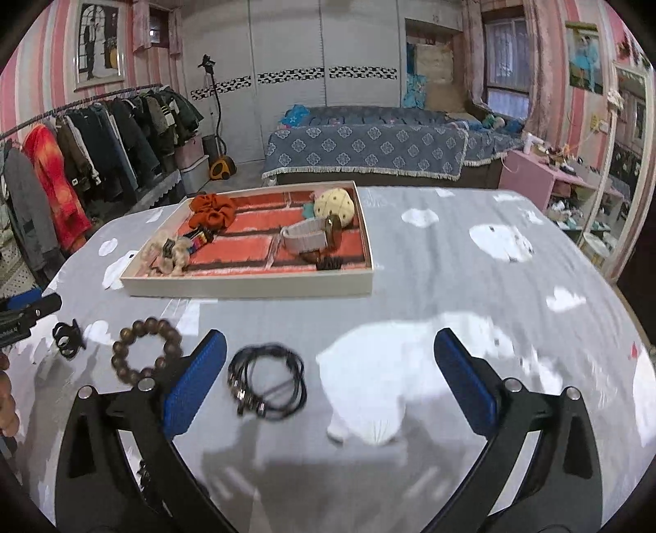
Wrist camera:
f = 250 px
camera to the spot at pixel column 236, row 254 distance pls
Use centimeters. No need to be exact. 33
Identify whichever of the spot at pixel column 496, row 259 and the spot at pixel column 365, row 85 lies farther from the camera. spot at pixel column 365, row 85
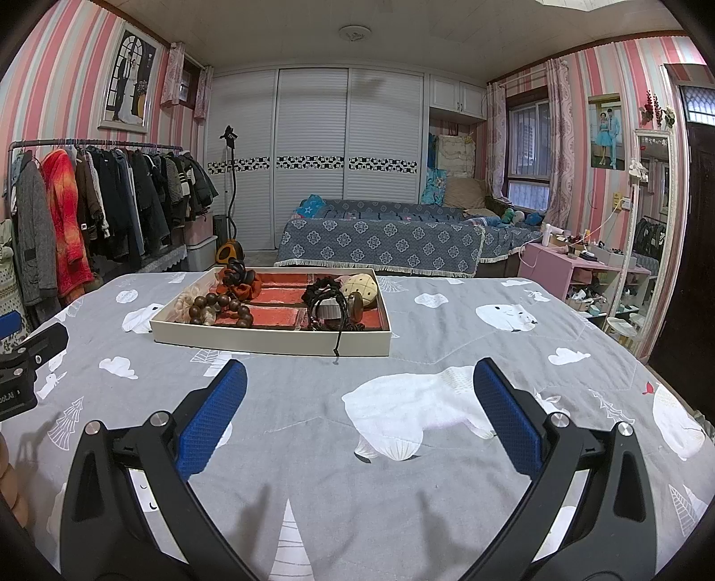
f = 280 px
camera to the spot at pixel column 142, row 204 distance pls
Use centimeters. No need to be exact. 138
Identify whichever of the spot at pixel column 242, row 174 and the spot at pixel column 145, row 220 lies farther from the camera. spot at pixel column 242, row 174
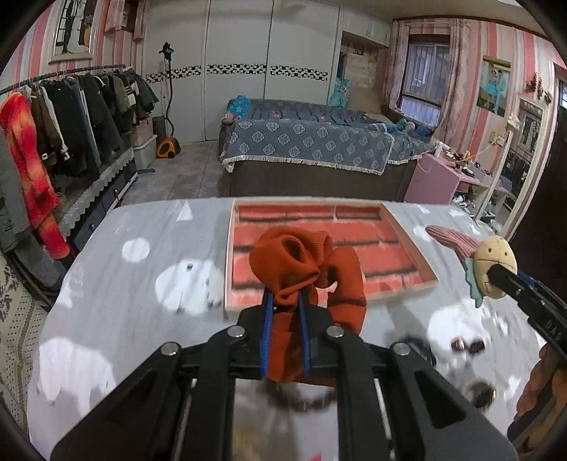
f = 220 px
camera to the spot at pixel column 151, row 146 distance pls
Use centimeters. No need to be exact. 237
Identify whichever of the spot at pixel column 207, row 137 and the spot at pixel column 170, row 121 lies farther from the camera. spot at pixel column 207, row 137
